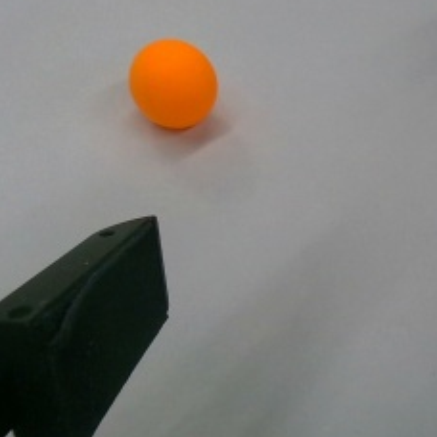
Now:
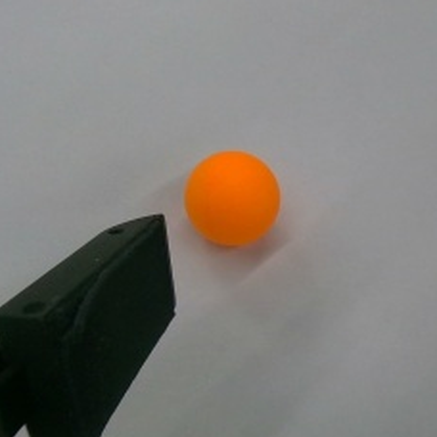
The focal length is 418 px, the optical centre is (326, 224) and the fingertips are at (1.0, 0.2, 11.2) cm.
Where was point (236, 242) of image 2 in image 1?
[180, 125]
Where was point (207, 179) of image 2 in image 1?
[150, 65]
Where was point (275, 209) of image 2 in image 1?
[213, 96]
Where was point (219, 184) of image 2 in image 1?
[161, 71]
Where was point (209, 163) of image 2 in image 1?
[150, 50]
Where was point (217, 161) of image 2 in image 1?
[157, 48]
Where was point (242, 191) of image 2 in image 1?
[183, 78]
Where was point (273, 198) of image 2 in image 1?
[211, 86]
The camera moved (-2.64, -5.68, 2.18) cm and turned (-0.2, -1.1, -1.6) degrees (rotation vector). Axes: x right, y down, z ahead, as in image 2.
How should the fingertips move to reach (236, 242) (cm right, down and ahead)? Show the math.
Match in image 1: (180, 125)
Lens distortion: small
Without the rotation = (180, 125) rotated by (0.2, 1.1, 1.6) degrees = (192, 120)
Disparity in y = 120 - 242 = -122 px
Pixels from centre = 120 - 224 = -104 px
Depth = (focal length · move down - pixels from centre · move ahead) / disparity = (418 · (-5.68) - (-104) · 2.18) / (-122) = (-2374.24 - (-226.72)) / (-122) = -2147.52 / (-122) = 17.6 cm
Right of the camera = (x - centre x) · depth / focal length = (236 - 326) · 17.6 / 418 = -3.8 cm
Down from the camera = (y - centre y) · depth / focal length = (242 - 224) · 17.6 / 418 = 0.8 cm
Offset = (right, down, depth) - fingertips = (-3.8, 0.8, 17.6) - (1.0, 0.2, 11.2) = (-4.8, 0.6, 6.4) cm
Between the fingers? no
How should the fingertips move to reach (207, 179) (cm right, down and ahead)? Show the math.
Match in image 1: (150, 65)
Lens distortion: small
Without the rotation = (150, 65) rotated by (0.2, 1.1, 1.6) degrees = (164, 60)
Disparity in y = 60 - 179 = -119 px
Pixels from centre = 60 - 224 = -164 px
Depth = (focal length · move down - pixels from centre · move ahead) / disparity = (418 · (-5.68) - (-164) · 2.18) / (-119) = (-2374.24 - (-357.52)) / (-119) = -2016.72 / (-119) = 16.9 cm
Right of the camera = (x - centre x) · depth / focal length = (207 - 326) · 16.9 / 418 = -4.8 cm
Down from the camera = (y - centre y) · depth / focal length = (179 - 224) · 16.9 / 418 = -1.8 cm
Offset = (right, down, depth) - fingertips = (-4.8, -1.8, 16.9) - (1.0, 0.2, 11.2) = (-5.8, -2.0, 5.7) cm
Between the fingers? no
